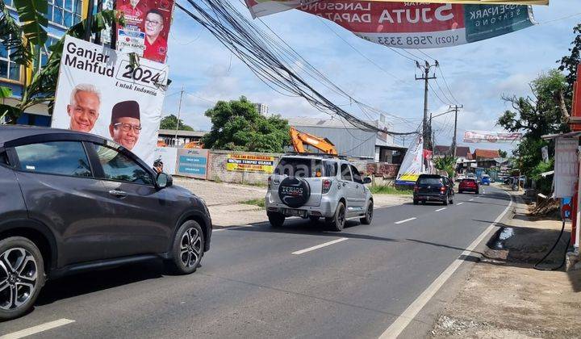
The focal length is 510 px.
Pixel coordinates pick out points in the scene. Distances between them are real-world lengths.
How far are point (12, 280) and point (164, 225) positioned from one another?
2066mm

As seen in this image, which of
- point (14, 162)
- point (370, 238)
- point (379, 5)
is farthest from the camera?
point (370, 238)

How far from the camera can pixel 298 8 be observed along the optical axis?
996 centimetres

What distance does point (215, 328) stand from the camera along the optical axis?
5023 mm

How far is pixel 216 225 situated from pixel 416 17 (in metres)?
7.31

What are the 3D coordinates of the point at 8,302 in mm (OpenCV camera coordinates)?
(-2610, 1228, 4734)

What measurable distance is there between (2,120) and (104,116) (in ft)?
6.70

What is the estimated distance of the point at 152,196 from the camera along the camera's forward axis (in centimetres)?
639

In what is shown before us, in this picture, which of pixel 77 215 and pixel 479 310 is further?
pixel 479 310

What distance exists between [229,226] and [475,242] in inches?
248

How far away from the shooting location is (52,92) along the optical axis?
35.9ft

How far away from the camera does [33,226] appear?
15.8ft

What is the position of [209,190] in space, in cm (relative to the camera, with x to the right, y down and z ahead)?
(-424, 108, 2675)

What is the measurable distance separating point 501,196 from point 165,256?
1704 inches

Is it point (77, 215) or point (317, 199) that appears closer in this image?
point (77, 215)

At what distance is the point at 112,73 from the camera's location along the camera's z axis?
10172mm

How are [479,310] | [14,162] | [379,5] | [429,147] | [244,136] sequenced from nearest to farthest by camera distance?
1. [14,162]
2. [479,310]
3. [379,5]
4. [244,136]
5. [429,147]

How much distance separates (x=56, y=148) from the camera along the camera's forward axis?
538cm

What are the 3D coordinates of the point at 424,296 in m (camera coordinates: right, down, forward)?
(1.79, 1.70, 6.83)

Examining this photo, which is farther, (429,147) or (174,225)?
(429,147)

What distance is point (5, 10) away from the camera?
403 inches

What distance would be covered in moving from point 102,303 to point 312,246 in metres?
5.53

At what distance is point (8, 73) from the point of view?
815 inches
